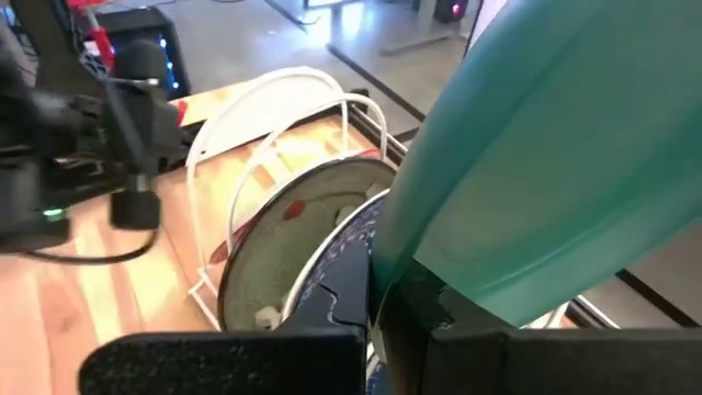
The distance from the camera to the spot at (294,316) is 63 millimeters.
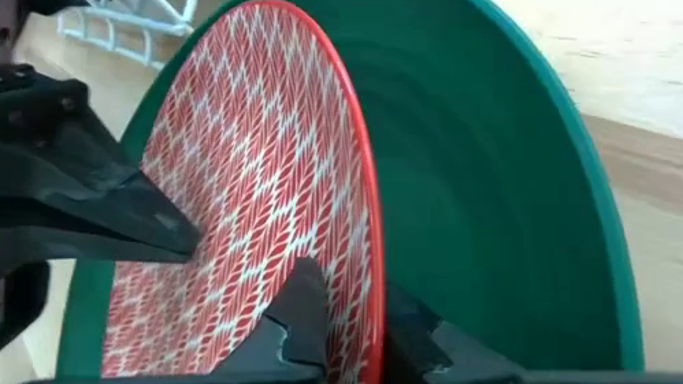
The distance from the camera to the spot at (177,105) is 177 millimeters.
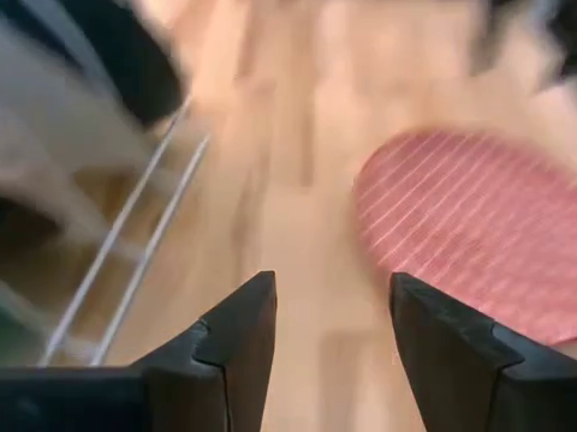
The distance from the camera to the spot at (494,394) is 59 millimeters.
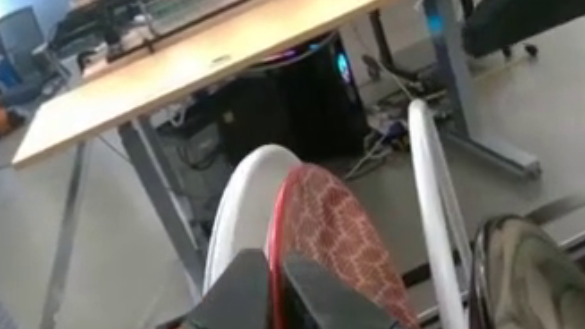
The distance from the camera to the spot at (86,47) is 2660 millimeters.
